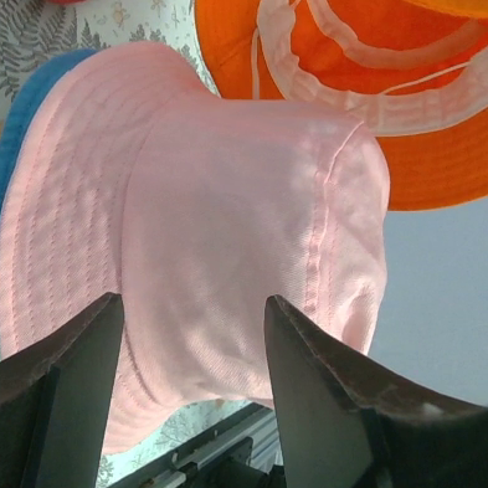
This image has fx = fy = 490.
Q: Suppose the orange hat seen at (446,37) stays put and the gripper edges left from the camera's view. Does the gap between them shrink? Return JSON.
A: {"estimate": "no"}
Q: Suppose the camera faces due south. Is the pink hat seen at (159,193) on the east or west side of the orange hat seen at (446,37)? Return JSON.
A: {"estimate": "east"}
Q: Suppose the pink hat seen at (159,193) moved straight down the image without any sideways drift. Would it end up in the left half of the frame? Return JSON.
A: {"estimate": "yes"}
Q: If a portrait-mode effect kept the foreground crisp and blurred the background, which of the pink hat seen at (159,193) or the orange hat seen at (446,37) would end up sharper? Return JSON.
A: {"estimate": "the pink hat"}
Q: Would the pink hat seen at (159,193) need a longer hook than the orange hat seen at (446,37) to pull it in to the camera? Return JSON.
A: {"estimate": "no"}
